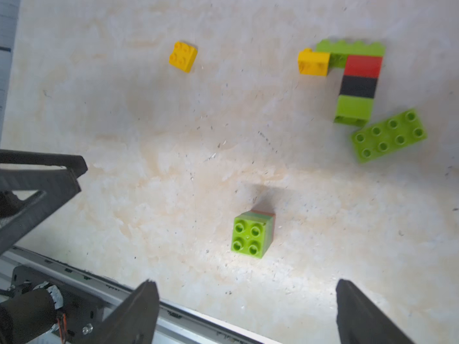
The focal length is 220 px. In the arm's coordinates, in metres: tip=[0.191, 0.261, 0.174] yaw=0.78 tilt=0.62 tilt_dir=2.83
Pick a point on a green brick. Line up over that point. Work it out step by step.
Green brick: at (399, 131)
Spot straight below the gripper: (294, 220)
Offset right in the picture ≈ 0.106 m
Offset up in the picture ≈ 0.089 m
Picture right, in the arm's axes = (cos(yaw), sin(yaw)) = (cos(0.78), sin(0.78)) = (0.711, 0.703)
Picture up, in the arm's axes = (-sin(yaw), cos(yaw)) = (-0.703, 0.711)
Move = offset right × picture right + offset up × picture up = 0.106 × (0.711, 0.703) + 0.089 × (-0.703, 0.711) = (0.013, 0.138) m
Target = tip + move = (0.191, 0.261) + (0.013, 0.138) = (0.204, 0.399) m
Distance to move = √(0.013² + 0.138²) = 0.139 m
Lined up to begin with (within 0.02 m)? 0.139 ≥ 0.02, so no
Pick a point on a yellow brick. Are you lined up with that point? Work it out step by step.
Yellow brick: at (183, 54)
Spot straight below the gripper: (294, 220)
Offset right in the picture ≈ -0.144 m
Offset up in the picture ≈ 0.201 m
Picture right, in the arm's axes = (cos(yaw), sin(yaw)) = (cos(0.78), sin(0.78)) = (0.711, 0.703)
Picture up, in the arm's axes = (-sin(yaw), cos(yaw)) = (-0.703, 0.711)
Move = offset right × picture right + offset up × picture up = -0.144 × (0.711, 0.703) + 0.201 × (-0.703, 0.711) = (-0.244, 0.042) m
Target = tip + move = (0.191, 0.261) + (-0.244, 0.042) = (-0.053, 0.303) m
Distance to move = √((-0.244)² + 0.042²) = 0.248 m
Lined up (within 0.02 m)? 0.248 ≥ 0.02, so no
